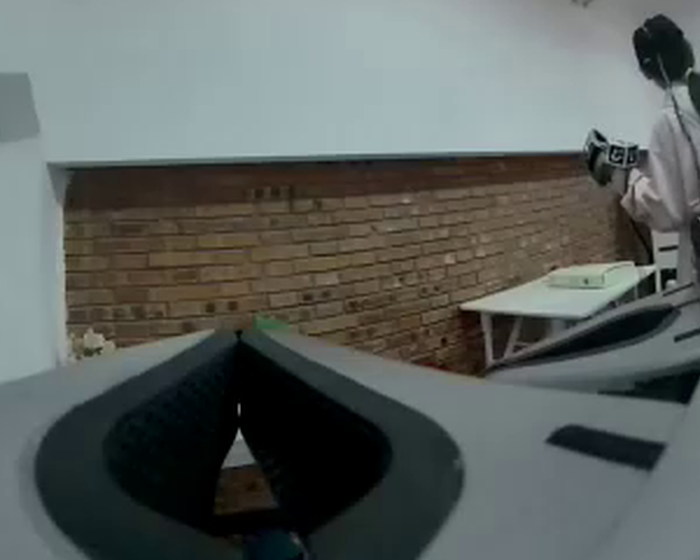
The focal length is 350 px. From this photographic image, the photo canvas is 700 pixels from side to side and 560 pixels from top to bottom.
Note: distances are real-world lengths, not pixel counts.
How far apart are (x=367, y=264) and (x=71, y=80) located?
1.347 m

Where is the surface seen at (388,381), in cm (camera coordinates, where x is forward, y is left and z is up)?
(8.8, -0.9, -2.4)

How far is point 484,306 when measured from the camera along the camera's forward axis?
168.7 centimetres

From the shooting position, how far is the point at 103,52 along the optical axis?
0.814 meters

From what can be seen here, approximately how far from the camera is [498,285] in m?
1.876

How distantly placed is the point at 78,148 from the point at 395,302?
1366 mm

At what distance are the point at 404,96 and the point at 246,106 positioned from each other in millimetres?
719

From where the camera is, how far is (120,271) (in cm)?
106.4

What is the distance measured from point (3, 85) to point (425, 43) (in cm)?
177.5

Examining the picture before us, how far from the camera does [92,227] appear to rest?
3.286 feet

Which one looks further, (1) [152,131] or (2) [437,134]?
(2) [437,134]

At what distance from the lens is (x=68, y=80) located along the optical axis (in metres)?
0.771

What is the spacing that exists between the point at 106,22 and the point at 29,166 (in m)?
0.622

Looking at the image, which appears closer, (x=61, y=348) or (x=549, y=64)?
(x=61, y=348)

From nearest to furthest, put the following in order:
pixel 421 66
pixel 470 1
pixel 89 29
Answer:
pixel 89 29, pixel 421 66, pixel 470 1

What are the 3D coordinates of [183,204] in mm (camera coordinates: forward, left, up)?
(1152, 594, 252)

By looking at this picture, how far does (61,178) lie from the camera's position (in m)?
0.909

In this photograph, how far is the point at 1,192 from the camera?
2.253ft

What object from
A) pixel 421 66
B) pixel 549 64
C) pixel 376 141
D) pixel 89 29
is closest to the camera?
pixel 89 29

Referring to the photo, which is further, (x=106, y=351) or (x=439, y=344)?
(x=439, y=344)

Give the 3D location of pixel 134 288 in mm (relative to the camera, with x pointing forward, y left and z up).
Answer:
(1091, 728, -69)

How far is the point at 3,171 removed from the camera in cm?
68.1

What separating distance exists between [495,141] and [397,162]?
540 mm
